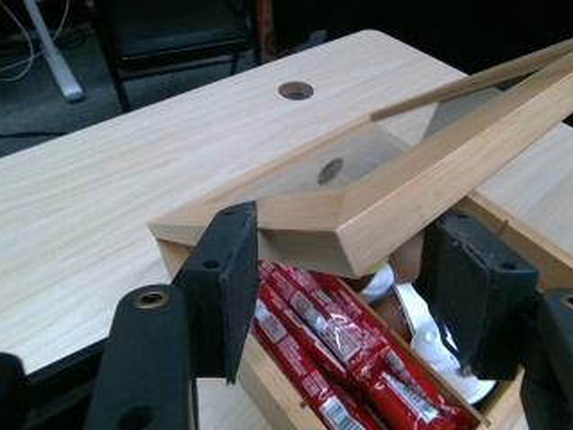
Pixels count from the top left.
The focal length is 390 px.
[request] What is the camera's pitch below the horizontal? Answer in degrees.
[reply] 49 degrees
